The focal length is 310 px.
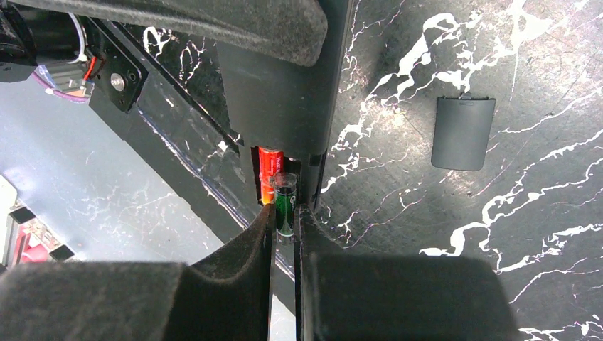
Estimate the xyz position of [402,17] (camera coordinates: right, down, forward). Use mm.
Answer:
(72, -113, 221)

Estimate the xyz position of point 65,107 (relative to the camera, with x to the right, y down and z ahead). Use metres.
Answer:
(-0.328, -0.092, 0.423)

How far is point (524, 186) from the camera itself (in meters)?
0.235

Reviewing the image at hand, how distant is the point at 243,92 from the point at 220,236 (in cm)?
33.3

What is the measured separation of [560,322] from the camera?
27.0 centimetres

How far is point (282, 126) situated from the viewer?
0.341ft

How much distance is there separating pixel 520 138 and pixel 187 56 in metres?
0.301

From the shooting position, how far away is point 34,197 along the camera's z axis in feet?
1.886

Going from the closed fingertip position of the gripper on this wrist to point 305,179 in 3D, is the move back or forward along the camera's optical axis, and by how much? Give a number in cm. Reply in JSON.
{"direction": "back", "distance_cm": 2.2}

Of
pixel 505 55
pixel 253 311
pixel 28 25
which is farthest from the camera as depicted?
pixel 28 25

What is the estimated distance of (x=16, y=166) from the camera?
0.551 metres

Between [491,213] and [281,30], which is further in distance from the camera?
[491,213]

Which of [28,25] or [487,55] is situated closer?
[487,55]

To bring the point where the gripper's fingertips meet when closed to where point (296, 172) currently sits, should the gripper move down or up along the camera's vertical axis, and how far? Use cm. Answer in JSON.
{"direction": "up", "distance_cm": 1.8}

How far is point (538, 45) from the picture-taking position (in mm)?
197

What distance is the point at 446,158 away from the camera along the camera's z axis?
245mm

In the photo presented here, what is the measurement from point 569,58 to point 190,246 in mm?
445

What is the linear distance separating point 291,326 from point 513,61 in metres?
0.393

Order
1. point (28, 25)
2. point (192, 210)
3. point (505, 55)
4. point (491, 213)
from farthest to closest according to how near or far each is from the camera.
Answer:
point (192, 210)
point (28, 25)
point (491, 213)
point (505, 55)

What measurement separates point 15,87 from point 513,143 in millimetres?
628

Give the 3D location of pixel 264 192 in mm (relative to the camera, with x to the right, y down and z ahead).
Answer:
(-17, 8, 138)

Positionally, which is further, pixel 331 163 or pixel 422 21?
pixel 331 163

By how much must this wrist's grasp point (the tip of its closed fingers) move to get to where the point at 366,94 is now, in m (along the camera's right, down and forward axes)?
(0.061, -0.083, 0.104)

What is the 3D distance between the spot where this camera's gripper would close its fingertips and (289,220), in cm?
1.2

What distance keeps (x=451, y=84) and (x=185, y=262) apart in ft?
1.368

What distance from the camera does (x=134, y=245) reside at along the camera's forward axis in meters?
0.501

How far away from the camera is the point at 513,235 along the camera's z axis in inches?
10.03
